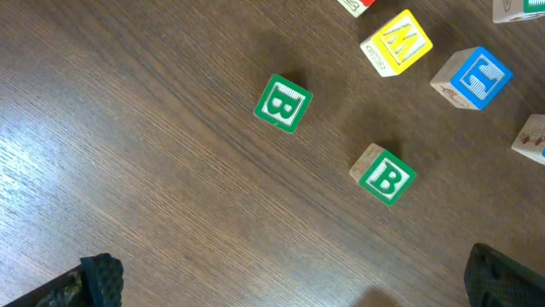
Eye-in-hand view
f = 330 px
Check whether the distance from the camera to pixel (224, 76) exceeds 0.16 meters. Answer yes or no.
yes
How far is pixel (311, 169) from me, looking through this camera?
It's roughly 25.5 centimeters from the lens.
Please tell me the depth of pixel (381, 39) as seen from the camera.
20.7 centimeters, roughly.
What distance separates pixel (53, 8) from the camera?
Estimated at 24.0 centimeters.
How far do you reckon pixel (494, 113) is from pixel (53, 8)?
Straight line: 33.5 centimeters.
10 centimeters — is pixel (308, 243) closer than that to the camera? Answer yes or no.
no
